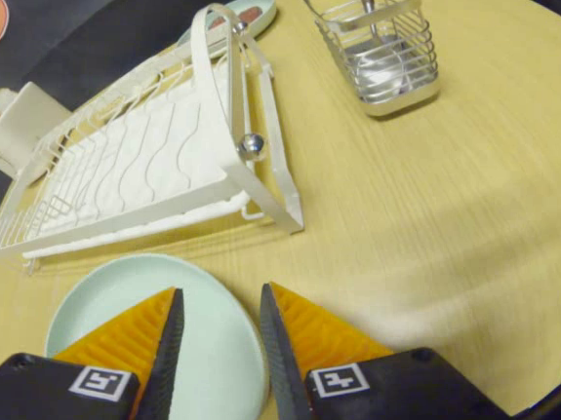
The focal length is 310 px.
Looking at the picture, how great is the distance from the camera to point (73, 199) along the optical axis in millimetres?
363

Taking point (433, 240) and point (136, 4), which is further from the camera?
point (136, 4)

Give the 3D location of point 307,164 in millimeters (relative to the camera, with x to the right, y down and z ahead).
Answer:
(22, -40, 244)

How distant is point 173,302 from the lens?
0.434ft

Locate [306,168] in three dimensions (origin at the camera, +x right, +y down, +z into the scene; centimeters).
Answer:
(2.1, -3.6, 24.1)

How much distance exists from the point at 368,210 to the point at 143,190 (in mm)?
225

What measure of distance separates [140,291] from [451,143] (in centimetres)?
27.2

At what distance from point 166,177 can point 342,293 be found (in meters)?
0.214

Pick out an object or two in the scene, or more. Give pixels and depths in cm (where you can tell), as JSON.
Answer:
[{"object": "pale green plate", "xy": [215, 352], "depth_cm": 18.5}, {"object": "white dish rack", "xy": [145, 169], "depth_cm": 32.4}, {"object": "round wooden worktop", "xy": [517, 196]}, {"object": "wire basket", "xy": [379, 52]}]

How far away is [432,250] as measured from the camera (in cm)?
17.1

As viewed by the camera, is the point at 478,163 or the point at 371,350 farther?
the point at 478,163

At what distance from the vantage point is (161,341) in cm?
10.0

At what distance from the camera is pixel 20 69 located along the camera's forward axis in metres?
0.576

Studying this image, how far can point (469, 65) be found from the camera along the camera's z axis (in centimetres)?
21.8

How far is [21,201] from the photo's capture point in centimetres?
50.5

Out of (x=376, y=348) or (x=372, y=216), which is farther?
(x=372, y=216)

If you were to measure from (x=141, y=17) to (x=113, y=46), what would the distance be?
0.404 feet

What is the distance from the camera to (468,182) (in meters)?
0.179
